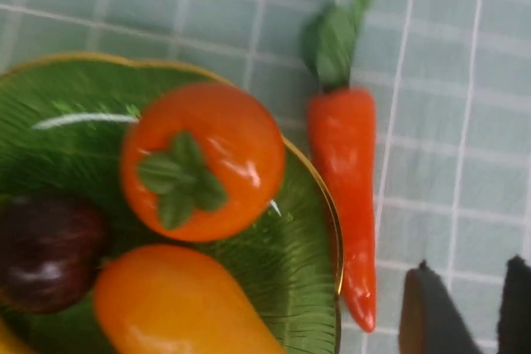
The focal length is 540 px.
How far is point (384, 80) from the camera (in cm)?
35.6
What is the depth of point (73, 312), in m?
0.295
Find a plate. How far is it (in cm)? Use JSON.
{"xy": [28, 137], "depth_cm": 30.6}
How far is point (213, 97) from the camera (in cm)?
25.9
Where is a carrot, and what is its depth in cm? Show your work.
Pixel: (341, 109)
Edges: (312, 156), (375, 156)
Apparent size = 375 - 312 = 63 px
True size ≈ 3.7 cm
Distance = focal length × true size / apparent size = 540 × 3.7 / 63 = 31.7 cm
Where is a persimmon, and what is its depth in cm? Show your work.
Pixel: (202, 162)
Edges: (135, 213), (268, 113)
Apparent size = √((268 - 135)² + (213 - 113)²) = 166 px
True size ≈ 8.3 cm
Distance = focal length × true size / apparent size = 540 × 8.3 / 166 = 27.0 cm
